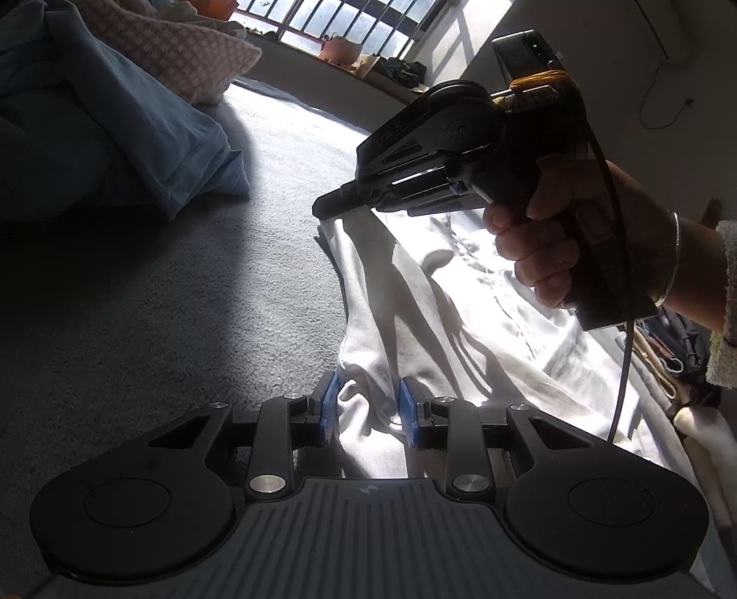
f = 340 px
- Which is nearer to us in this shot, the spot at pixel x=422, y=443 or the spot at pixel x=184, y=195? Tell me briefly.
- The spot at pixel x=422, y=443.
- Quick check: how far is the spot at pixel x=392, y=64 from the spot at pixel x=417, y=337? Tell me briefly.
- About 1.748m apart.
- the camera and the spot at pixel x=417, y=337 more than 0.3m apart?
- No.
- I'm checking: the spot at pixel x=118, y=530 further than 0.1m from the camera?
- No.
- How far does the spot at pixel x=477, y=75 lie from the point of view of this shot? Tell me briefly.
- The spot at pixel x=477, y=75 sits about 1.310m away.
